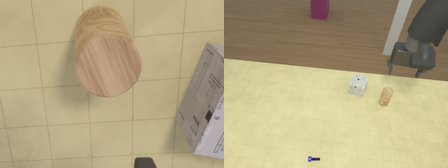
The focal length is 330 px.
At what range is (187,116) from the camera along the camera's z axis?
0.276 metres

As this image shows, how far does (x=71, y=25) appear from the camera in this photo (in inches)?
10.08

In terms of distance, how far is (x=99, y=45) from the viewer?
185 mm

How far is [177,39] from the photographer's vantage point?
0.270 metres

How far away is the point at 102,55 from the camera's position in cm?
18.8

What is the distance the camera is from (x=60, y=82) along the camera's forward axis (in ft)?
0.901

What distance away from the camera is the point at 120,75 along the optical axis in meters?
0.194

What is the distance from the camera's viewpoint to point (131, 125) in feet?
0.982
